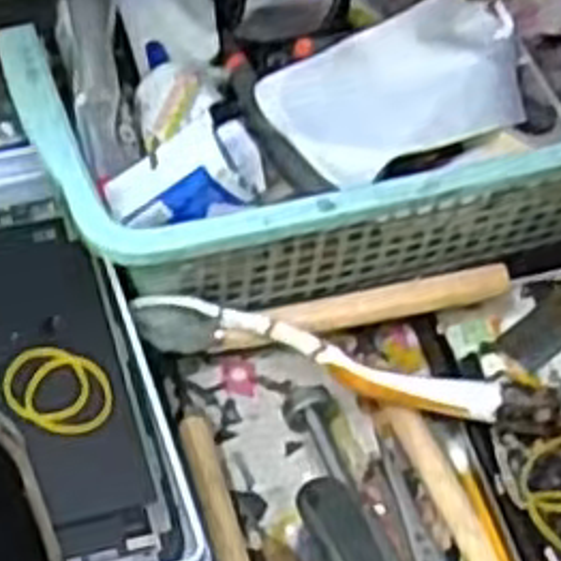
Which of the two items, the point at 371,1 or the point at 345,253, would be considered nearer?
the point at 345,253

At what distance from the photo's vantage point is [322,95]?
0.46 metres

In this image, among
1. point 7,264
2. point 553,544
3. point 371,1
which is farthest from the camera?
point 371,1

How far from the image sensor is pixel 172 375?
44.1 centimetres

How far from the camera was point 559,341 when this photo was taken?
1.475 feet

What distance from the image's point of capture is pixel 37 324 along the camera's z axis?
1.370ft

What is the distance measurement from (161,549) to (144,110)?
0.591 feet

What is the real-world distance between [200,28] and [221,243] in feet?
0.41

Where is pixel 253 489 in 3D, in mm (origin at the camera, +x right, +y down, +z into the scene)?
(-9, 69, 414)

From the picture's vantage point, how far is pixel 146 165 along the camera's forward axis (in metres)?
0.43

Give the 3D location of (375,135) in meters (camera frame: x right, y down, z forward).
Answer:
(0.033, -0.049, 0.444)

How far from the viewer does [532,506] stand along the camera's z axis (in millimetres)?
399

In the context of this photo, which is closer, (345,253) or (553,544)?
(553,544)

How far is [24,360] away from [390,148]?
0.469ft

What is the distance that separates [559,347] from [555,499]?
0.07 m

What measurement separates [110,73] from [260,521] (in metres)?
0.17

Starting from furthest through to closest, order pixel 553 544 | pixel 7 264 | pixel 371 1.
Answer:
pixel 371 1, pixel 7 264, pixel 553 544

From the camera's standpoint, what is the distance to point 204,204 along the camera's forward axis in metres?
0.42

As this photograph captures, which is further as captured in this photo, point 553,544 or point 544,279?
point 544,279

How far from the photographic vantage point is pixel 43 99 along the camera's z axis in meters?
0.43

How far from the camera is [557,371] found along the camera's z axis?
445 mm

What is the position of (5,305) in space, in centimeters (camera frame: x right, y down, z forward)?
(-9.2, 0.8, 42.2)

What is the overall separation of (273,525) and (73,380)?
0.08 meters
